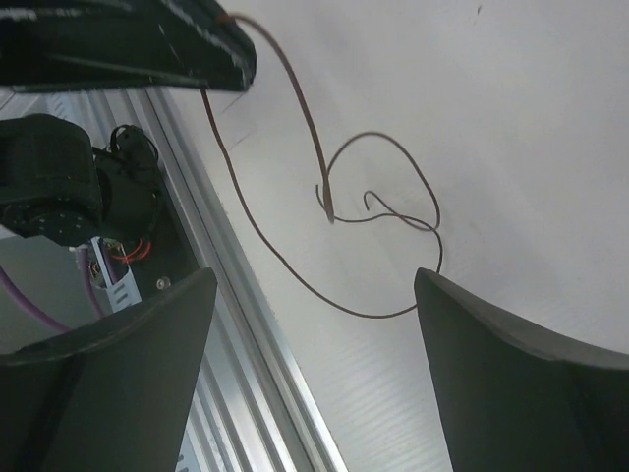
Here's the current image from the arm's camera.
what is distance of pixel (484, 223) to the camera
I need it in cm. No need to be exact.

28

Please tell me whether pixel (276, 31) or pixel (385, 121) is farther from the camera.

pixel (276, 31)

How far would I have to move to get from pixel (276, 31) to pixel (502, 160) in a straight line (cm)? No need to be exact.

24

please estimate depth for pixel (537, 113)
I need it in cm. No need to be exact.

28

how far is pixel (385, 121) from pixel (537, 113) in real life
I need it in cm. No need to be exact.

11

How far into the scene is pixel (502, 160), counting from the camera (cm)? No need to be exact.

28

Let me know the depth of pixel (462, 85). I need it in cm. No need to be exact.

30

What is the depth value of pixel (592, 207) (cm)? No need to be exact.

26

